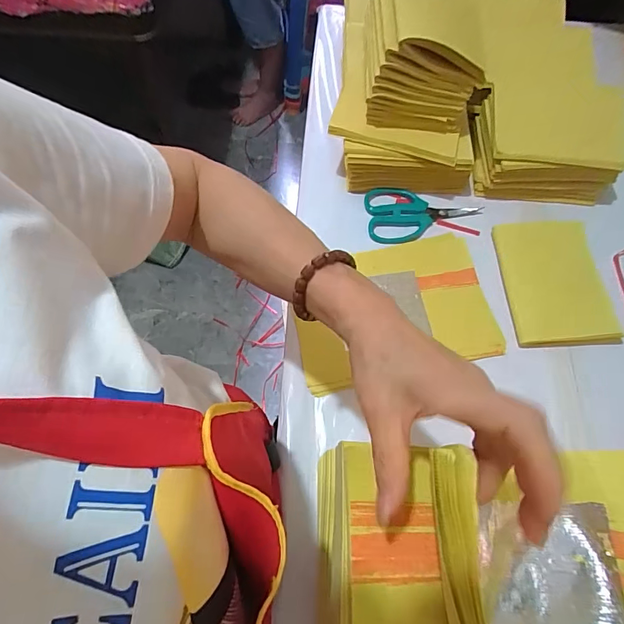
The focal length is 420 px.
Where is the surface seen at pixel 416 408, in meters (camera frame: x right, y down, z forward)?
(0.052, 0.048, 0.208)

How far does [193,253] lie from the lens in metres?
1.556

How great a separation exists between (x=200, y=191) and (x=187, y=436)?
0.188 meters

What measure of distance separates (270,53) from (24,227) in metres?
1.970

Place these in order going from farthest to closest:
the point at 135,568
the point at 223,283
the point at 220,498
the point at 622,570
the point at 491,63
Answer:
1. the point at 223,283
2. the point at 491,63
3. the point at 622,570
4. the point at 220,498
5. the point at 135,568

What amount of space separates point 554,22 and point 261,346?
1101 mm

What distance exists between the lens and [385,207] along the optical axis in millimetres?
554

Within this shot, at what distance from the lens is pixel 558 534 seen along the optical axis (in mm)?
261

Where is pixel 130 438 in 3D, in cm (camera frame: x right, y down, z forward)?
(-6.9, 4.8, 15.8)

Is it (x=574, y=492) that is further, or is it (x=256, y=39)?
(x=256, y=39)

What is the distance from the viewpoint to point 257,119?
6.574ft

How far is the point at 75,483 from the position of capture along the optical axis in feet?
0.494

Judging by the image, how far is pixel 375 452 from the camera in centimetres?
21.1

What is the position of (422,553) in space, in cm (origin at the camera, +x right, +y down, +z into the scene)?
(6.5, 14.3, 24.5)

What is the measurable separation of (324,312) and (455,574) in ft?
0.502

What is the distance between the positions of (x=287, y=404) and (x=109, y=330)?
0.295 meters

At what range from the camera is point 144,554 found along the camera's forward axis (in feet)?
0.511

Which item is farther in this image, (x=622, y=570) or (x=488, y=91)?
(x=488, y=91)

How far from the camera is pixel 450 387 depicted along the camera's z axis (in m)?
0.196

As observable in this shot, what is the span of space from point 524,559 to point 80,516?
251 mm

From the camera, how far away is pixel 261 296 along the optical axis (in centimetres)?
150.2

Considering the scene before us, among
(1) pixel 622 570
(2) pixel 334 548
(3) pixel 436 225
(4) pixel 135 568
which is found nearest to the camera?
(4) pixel 135 568

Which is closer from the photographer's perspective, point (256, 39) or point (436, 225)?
point (436, 225)
